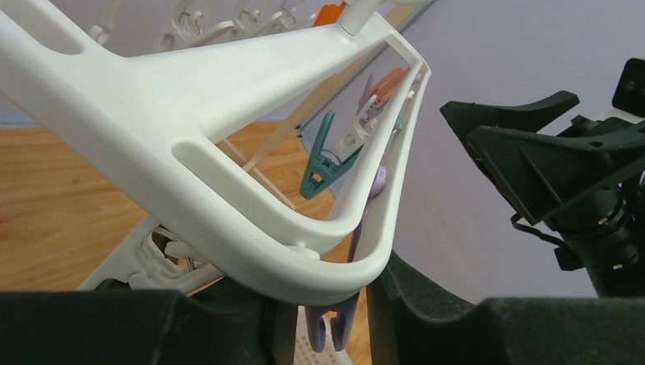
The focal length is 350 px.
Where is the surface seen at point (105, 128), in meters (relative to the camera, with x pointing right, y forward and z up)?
(-0.044, 0.073, 0.011)

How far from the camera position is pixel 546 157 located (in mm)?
241

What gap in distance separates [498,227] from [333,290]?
0.806 metres

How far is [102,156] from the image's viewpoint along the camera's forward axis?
74 mm

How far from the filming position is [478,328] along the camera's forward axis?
3.4 cm

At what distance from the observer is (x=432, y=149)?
2.778 ft

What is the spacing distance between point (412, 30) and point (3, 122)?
789mm

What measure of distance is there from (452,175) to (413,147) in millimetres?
117

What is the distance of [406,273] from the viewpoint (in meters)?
0.094

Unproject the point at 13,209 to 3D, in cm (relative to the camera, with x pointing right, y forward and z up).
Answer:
(-39.3, 45.8, -3.4)

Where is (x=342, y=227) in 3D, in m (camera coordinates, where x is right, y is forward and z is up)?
(0.005, 0.095, -0.012)

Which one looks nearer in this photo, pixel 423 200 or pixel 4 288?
pixel 4 288

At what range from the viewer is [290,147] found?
92.7 centimetres

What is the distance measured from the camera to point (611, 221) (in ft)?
0.912

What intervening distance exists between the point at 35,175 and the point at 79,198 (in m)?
0.059

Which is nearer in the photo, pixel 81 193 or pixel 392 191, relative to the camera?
pixel 392 191

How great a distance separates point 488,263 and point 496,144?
0.656 metres

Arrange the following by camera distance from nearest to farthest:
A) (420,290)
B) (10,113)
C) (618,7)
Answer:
(420,290), (10,113), (618,7)

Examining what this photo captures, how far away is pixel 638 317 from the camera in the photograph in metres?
0.032

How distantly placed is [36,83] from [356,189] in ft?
0.276

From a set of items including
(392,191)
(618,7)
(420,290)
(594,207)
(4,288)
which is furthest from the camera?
(618,7)

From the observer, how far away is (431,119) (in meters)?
0.839
